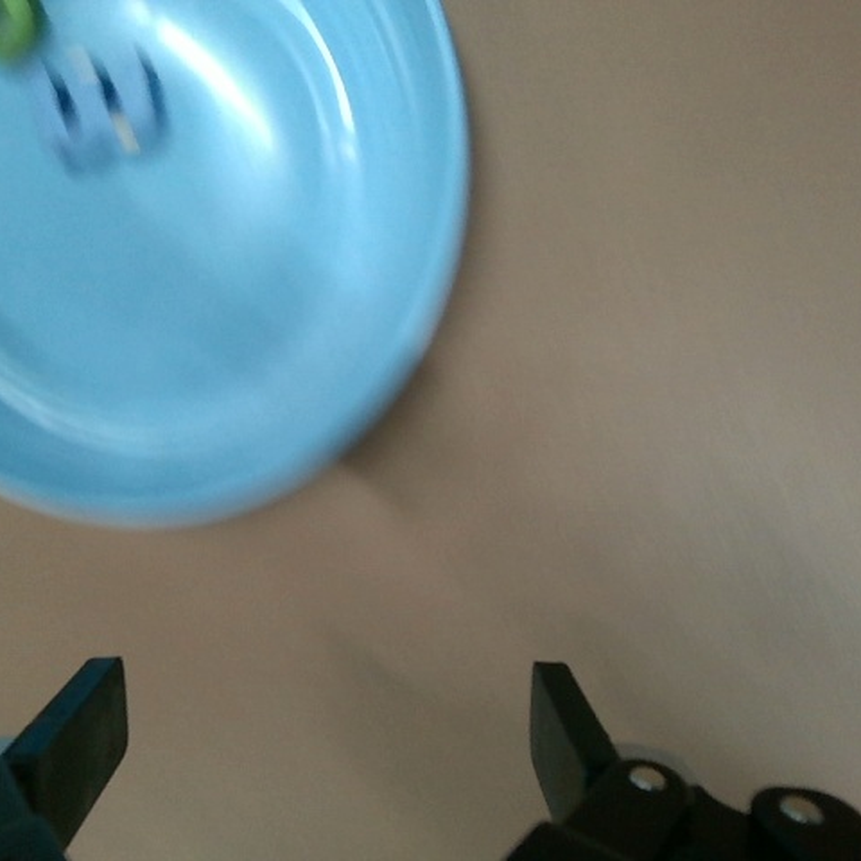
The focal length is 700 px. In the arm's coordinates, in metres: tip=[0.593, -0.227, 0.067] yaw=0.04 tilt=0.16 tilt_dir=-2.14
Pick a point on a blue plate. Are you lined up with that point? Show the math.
Blue plate: pixel (241, 359)
Where the gripper would land: (360, 576)
Offset right in the picture ≈ -0.034 m
Offset up in the picture ≈ 0.074 m
Picture right, in the arm's axes = (cos(yaw), sin(yaw)) = (cos(0.04), sin(0.04)) = (0.999, 0.040)
Picture up, in the arm's axes = (-sin(yaw), cos(yaw)) = (-0.040, 0.999)
Move = offset right × picture right + offset up × picture up = -0.034 × (0.999, 0.040) + 0.074 × (-0.040, 0.999) = (-0.037, 0.073) m
New position = tip + move = (0.593, -0.227) + (-0.037, 0.073) = (0.556, -0.154) m
Length of the move = √((-0.037)² + 0.073²) = 0.082 m
Lined up (within 0.02 m)? 0.082 ≥ 0.02, so no
